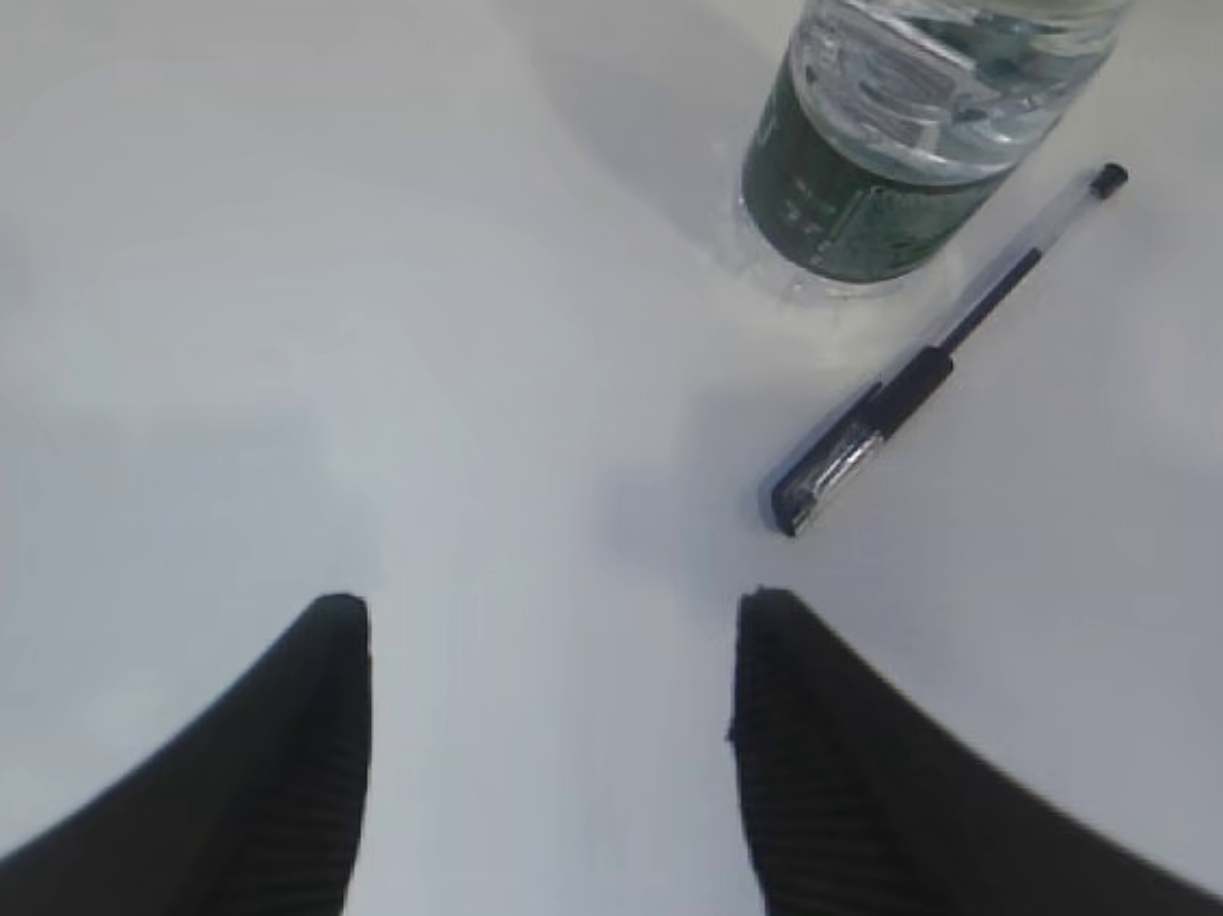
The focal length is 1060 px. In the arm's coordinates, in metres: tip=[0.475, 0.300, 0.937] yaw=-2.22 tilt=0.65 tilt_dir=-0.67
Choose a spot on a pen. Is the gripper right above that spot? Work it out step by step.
Pen: pixel (889, 402)
Going straight down, the gripper lands at: (526, 682)
Gap right in the picture ≈ 0.100 m
Gap up in the picture ≈ 0.077 m
Picture right, in the arm's axes = (cos(yaw), sin(yaw)) = (cos(-2.22), sin(-2.22)) = (-0.605, -0.797)
Picture up, in the arm's axes = (-sin(yaw), cos(yaw)) = (0.797, -0.605)
Move = gap right × picture right + gap up × picture up = 0.100 × (-0.605, -0.797) + 0.077 × (0.797, -0.605) = (0.001, -0.126) m
Target = tip + move = (0.475, 0.300) + (0.001, -0.126) = (0.476, 0.174) m
Distance to move = √(0.001² + (-0.126)²) = 0.126 m
Lined up (within 0.02 m)? 0.126 ≥ 0.02, so no
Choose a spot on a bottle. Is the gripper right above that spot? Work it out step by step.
Bottle: pixel (960, 22)
Going straight down, the gripper lands at: (526, 682)
Gap right in the picture ≈ 0.080 m
Gap up in the picture ≈ 0.123 m
Picture right, in the arm's axes = (cos(yaw), sin(yaw)) = (cos(-2.22), sin(-2.22)) = (-0.605, -0.797)
Picture up, in the arm's axes = (-sin(yaw), cos(yaw)) = (0.797, -0.605)
Move = gap right × picture right + gap up × picture up = 0.080 × (-0.605, -0.797) + 0.123 × (0.797, -0.605) = (0.050, -0.138) m
Target = tip + move = (0.475, 0.300) + (0.050, -0.138) = (0.525, 0.162) m
Distance to move = √(0.050² + (-0.138)²) = 0.147 m
Lined up (within 0.02 m)? 0.147 ≥ 0.02, so no
